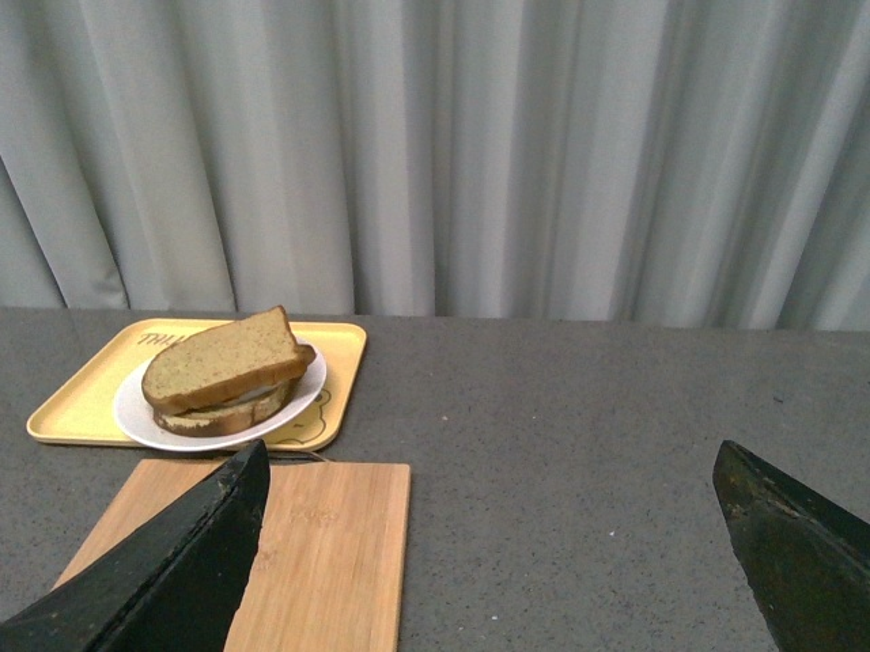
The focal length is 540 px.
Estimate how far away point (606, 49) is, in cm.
57.7
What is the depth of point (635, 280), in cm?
73.1
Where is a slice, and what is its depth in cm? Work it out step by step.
Location: (234, 359)
Opposite edges: (143, 390), (295, 339)
Size in pixels = √((295 − 143)² + (390 − 339)²) = 160 px
Real size ≈ 14.4 cm
Depth = focal length × real size ÷ size in pixels = 540 × 14.4 ÷ 160 = 48.6 cm
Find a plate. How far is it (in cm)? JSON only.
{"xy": [131, 410], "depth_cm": 51.9}
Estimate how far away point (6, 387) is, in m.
0.60
